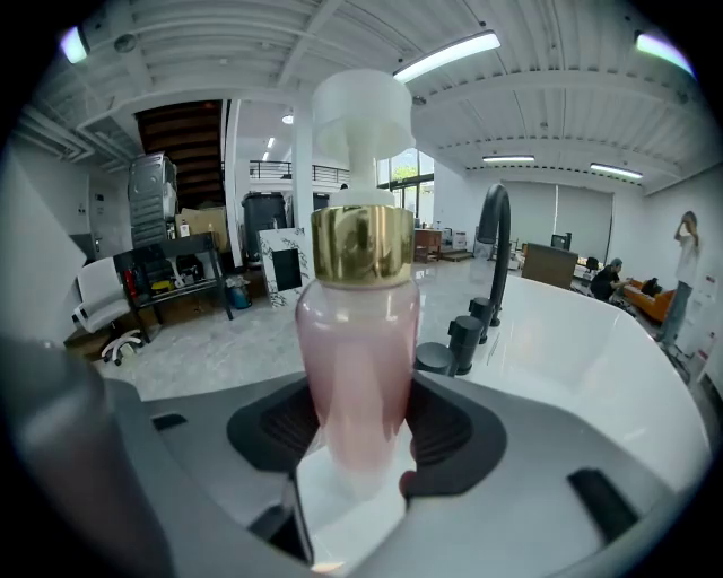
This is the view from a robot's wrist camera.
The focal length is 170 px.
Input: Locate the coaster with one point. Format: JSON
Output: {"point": null}
